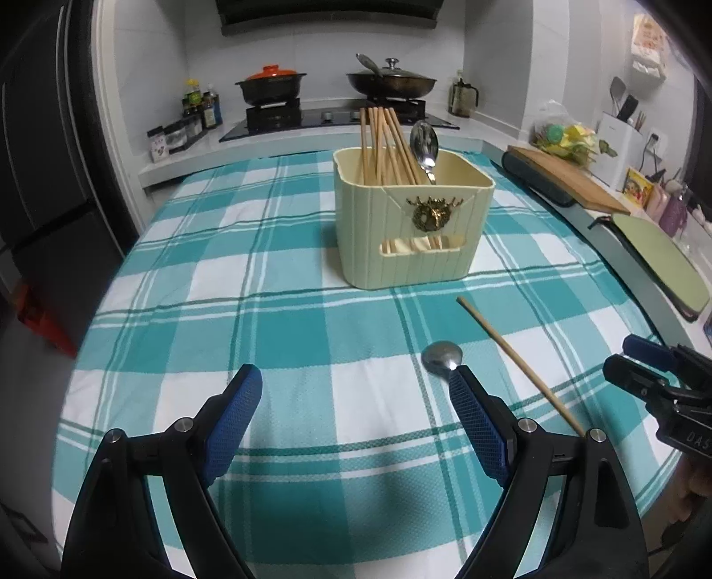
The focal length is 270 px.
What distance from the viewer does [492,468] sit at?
0.220 ft

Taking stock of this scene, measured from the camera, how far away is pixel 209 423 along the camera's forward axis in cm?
7.3

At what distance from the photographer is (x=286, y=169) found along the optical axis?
0.57 meters

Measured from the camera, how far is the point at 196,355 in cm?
24.2

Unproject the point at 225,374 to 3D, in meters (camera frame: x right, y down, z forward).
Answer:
(-0.120, 0.074, 0.230)

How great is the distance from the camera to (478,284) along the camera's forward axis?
1.023 ft

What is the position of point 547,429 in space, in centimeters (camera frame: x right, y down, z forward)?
(17.6, 12.2, 18.3)

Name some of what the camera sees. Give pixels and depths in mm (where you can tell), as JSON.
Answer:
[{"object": "cream holder", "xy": [414, 223], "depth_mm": 248}, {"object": "black glass hob", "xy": [311, 120]}, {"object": "orange lid", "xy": [271, 73], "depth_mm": 647}, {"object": "teal-and-white checked tablecloth", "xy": [284, 276], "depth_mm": 320}, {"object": "dark lidded wok", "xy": [392, 83], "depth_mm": 666}]

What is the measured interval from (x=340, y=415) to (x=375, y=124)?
32.5 centimetres

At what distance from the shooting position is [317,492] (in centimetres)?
16.2

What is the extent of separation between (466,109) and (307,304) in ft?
3.91

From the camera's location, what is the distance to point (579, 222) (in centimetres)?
38.8

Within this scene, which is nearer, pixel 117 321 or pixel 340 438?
pixel 340 438

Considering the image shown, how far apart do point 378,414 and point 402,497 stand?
72 millimetres

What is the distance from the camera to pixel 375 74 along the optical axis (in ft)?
2.07

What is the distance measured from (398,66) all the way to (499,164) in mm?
739

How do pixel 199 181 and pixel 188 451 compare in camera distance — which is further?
pixel 199 181

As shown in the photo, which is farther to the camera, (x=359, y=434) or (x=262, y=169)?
(x=262, y=169)
